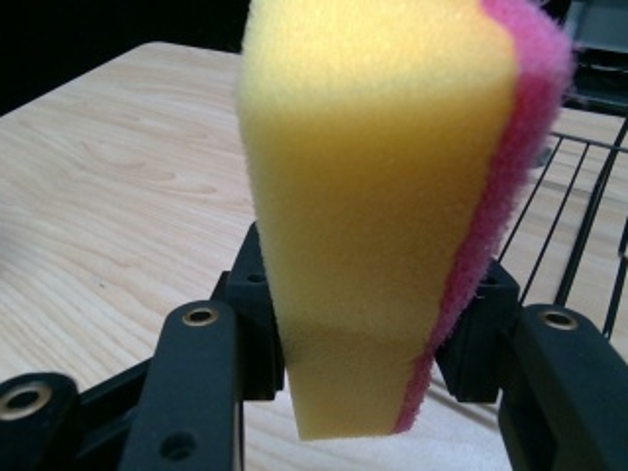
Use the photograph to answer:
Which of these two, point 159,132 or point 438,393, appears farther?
point 159,132

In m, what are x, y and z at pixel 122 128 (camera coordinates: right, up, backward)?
(-0.205, 0.115, -0.458)

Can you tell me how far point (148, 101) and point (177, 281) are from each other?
0.979 ft

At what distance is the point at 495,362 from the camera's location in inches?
3.08

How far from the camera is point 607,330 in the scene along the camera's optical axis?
0.228m

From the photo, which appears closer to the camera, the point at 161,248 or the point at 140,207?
the point at 161,248

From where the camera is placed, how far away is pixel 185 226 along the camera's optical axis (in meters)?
0.332

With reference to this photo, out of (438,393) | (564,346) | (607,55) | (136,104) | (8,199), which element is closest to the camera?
(564,346)

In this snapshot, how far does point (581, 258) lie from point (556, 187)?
7.2 centimetres

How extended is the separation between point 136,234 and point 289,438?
0.665 ft

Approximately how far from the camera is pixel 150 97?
50.5 centimetres

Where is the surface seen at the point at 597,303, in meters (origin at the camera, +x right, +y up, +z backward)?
(0.164, -0.039, -0.242)

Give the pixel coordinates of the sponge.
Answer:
(375,197)

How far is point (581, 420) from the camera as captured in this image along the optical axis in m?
0.050

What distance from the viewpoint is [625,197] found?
0.300 m

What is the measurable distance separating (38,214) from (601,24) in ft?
5.005

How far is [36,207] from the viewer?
1.230 feet

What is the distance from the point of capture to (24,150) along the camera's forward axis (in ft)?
1.479
